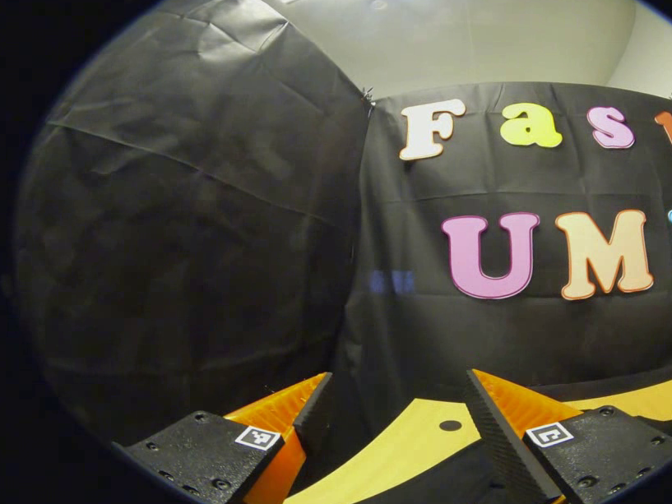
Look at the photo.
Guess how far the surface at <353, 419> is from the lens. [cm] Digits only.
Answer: 77.4
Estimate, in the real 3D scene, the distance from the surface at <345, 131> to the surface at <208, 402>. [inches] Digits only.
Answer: 40.0
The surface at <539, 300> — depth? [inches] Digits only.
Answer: 22.3
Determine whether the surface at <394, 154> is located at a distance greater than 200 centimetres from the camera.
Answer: Nope.
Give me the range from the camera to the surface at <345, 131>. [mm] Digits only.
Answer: 898
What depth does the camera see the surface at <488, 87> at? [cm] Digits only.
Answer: 74.5
